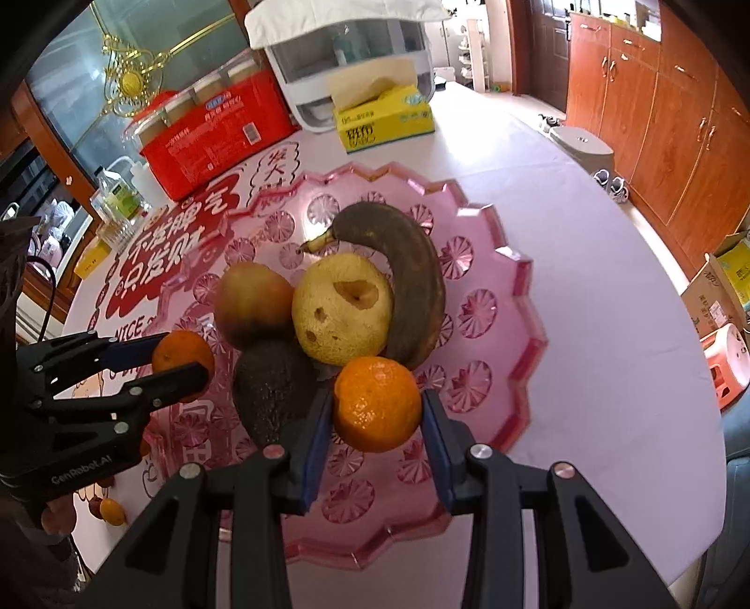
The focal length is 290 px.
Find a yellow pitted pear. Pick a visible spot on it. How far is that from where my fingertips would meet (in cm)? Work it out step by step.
Where the fingertips would meet: at (378, 401), depth ~ 12.9 cm
Yellow pitted pear: at (338, 308), depth ~ 15.7 cm
Forward = object depth - fingertip depth = 15.7 - 12.9 = 2.8 cm
Right of the fingertips ~ -2.2 cm
Down from the fingertips ~ -4.4 cm
Distance = sqrt(forward**2 + right**2 + down**2) = sqrt(2.8**2 + (-2.2)**2 + (-4.4)**2) = 5.7 cm
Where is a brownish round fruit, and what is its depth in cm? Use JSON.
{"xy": [253, 304], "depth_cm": 16.8}
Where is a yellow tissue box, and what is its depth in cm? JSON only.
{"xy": [383, 119], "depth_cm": 31.2}
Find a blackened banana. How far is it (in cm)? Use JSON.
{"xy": [411, 282], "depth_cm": 16.5}
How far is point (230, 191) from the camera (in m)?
0.395
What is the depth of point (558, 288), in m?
0.196
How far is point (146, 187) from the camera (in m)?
0.446
